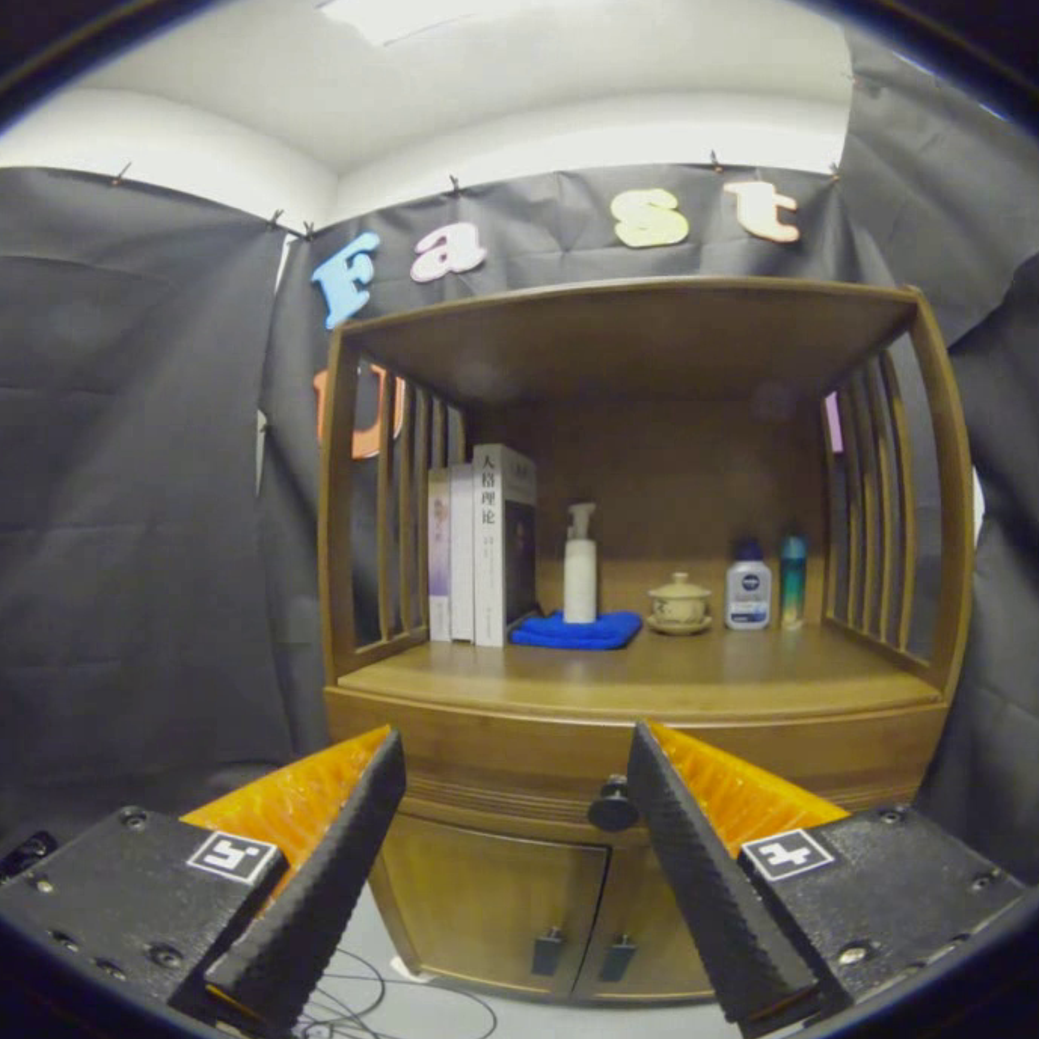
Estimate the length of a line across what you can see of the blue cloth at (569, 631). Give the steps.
Actual span ≈ 14.8 cm
Edges: (513, 631), (637, 631)
Span in the image = 637 - 513 = 124 px
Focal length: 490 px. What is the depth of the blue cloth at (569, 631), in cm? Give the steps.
Distance from the camera = focal length × actual span / span in the image = 490 × 14.8 / 124 = 58.5 cm
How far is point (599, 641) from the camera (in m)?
0.534
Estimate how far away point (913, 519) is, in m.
0.346
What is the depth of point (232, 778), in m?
0.977
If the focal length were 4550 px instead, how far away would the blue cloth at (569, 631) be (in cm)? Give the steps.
Distance from the camera = focal length × actual span / span in the image = 4550 × 14.8 / 124 = 543.1 cm
